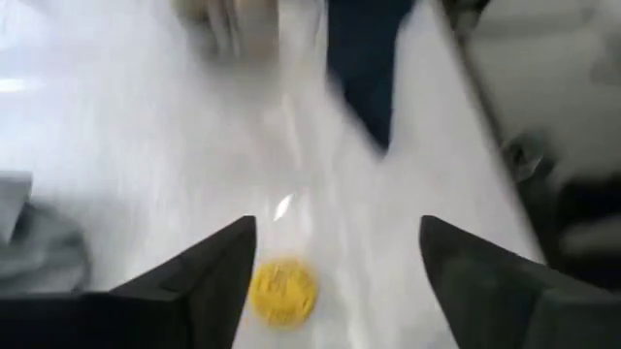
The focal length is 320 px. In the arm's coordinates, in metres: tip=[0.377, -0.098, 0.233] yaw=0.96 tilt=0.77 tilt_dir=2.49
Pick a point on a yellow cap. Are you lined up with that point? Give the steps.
Yellow cap: at (282, 289)
Going straight down, the gripper lands at: (314, 289)
Gap right in the picture ≈ -0.027 m
Gap up in the picture ≈ -0.009 m
Picture right, in the arm's axes = (cos(yaw), sin(yaw)) = (cos(0.96), sin(0.96)) = (0.574, 0.819)
Picture up, in the arm's axes = (-sin(yaw), cos(yaw)) = (-0.819, 0.574)
Move = gap right × picture right + gap up × picture up = -0.027 × (0.574, 0.819) + (-0.009) × (-0.819, 0.574) = (-0.008, -0.027) m
New position = tip + move = (0.377, -0.098) + (-0.008, -0.027) = (0.369, -0.125) m
Distance to move = √((-0.008)² + (-0.027)²) = 0.028 m
Lined up (within 0.02 m)? 0.028 ≥ 0.02, so no
